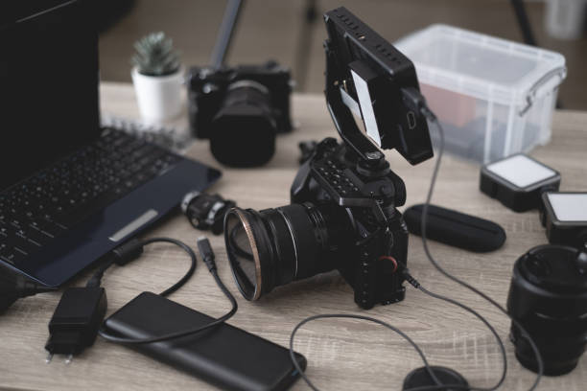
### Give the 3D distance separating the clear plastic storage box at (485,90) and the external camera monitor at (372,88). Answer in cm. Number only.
30.0

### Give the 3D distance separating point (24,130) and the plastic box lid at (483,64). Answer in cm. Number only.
57.2

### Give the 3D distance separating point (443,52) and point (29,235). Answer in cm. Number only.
59.2

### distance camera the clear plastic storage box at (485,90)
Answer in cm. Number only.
119.3

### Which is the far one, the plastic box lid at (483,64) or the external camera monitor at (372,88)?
plastic box lid

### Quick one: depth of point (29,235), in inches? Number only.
41.3

